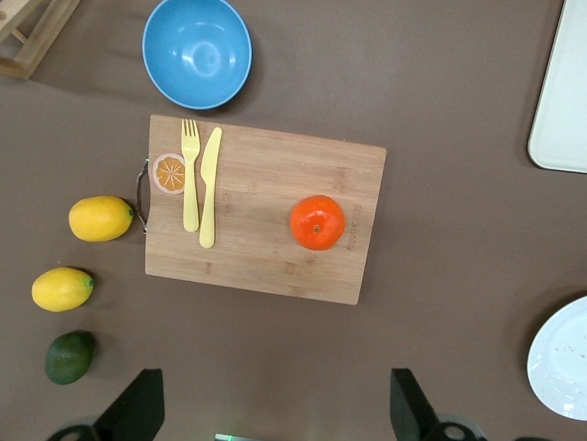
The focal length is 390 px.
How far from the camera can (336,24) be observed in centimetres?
51.6

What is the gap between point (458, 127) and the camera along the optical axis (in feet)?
1.757

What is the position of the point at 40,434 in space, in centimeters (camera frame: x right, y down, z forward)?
(-45.7, 38.6, 69.1)

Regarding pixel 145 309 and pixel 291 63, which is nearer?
pixel 291 63

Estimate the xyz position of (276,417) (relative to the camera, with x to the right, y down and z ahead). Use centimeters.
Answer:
(-3.0, 34.2, 65.7)

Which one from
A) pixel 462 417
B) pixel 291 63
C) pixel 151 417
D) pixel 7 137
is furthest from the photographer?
pixel 462 417

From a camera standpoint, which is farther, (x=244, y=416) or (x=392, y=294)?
(x=244, y=416)

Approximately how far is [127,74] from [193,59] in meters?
0.100

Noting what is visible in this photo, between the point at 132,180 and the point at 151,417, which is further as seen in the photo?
the point at 132,180

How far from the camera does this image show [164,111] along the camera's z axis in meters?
0.553

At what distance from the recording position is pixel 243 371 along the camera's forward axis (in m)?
0.640

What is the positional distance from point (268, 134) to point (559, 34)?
408 millimetres

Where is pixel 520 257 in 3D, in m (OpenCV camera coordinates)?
(0.345, 0.056, 0.571)

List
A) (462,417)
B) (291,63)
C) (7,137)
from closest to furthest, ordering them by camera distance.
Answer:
(291,63) < (7,137) < (462,417)

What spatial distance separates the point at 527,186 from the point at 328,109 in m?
0.309

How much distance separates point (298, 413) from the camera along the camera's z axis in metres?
0.652

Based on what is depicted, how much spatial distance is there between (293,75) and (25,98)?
0.383 metres

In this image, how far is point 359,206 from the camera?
1.819 feet

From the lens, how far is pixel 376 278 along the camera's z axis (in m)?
0.591

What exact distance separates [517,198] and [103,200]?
0.595 metres

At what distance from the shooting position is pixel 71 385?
665 mm

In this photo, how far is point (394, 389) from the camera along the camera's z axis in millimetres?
140

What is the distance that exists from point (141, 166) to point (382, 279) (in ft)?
1.308
